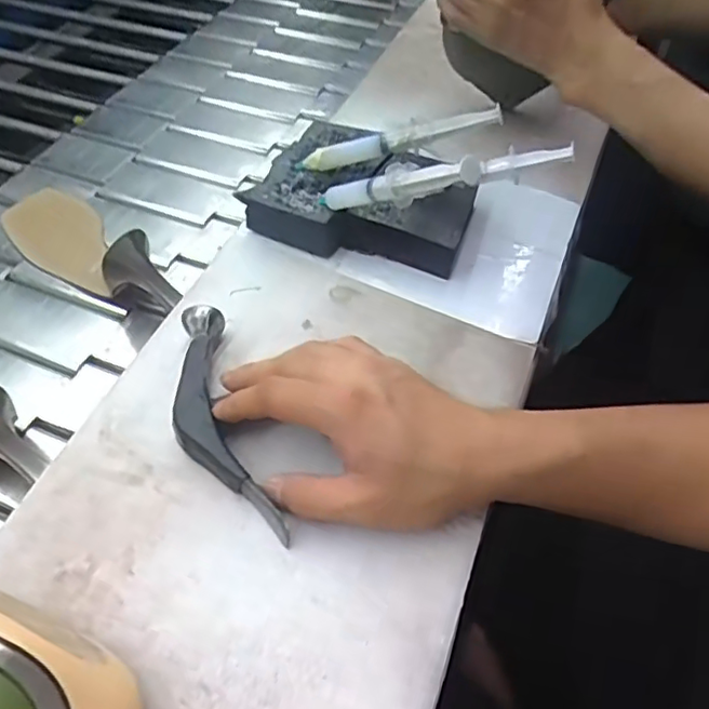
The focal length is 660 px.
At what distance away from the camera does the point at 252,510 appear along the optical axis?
14.76 inches

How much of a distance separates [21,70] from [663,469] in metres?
0.91

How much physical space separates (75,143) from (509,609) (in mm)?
635

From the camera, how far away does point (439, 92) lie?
0.68 m

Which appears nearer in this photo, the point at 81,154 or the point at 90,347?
the point at 90,347

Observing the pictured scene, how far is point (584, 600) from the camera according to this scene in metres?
0.52

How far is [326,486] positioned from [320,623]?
69 millimetres

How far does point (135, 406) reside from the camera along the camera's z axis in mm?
422

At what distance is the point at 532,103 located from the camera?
622mm

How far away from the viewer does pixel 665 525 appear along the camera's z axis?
0.36 m

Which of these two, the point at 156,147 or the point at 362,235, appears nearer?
the point at 362,235

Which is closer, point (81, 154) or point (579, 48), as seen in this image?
point (579, 48)

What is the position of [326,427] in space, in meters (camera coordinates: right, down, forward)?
(-0.014, 0.038, 0.344)

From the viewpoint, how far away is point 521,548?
55.2cm

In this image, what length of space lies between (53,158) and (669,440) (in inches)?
25.32

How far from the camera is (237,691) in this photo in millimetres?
318

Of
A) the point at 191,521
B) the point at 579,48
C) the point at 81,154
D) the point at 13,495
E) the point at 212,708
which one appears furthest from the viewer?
the point at 81,154

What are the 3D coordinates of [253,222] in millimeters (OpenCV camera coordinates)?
(-78, -103, 509)

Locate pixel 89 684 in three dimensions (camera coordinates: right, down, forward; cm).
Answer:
(-10.9, 13.6, 27.1)

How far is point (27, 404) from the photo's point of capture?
487 mm

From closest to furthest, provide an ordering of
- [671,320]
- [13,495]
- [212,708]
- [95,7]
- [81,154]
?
[212,708] → [13,495] → [671,320] → [81,154] → [95,7]

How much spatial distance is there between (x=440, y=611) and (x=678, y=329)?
0.41m

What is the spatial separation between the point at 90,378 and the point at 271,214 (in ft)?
0.62
